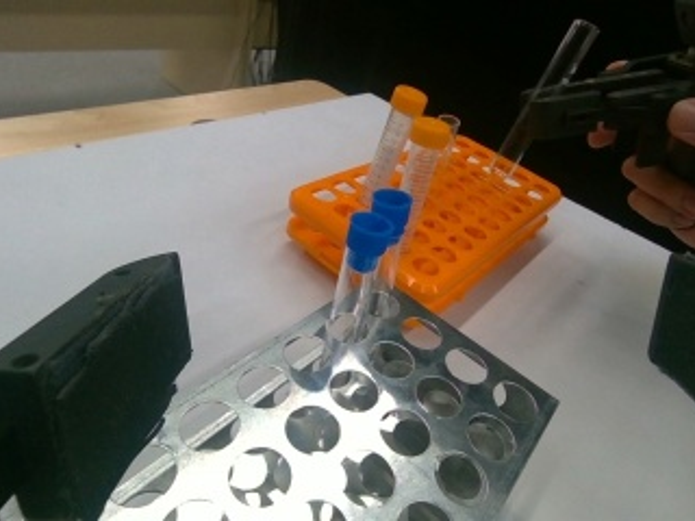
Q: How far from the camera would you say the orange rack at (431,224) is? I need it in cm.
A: 33.5 centimeters
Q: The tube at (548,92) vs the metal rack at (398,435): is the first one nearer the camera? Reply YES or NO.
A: NO
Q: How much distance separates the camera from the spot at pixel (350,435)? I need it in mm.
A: 159 millimeters
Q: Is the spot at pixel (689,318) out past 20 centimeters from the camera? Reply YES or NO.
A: NO
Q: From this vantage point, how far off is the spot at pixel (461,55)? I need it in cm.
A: 119.5 centimeters
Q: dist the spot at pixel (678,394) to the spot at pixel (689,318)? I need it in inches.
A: 11.9 inches
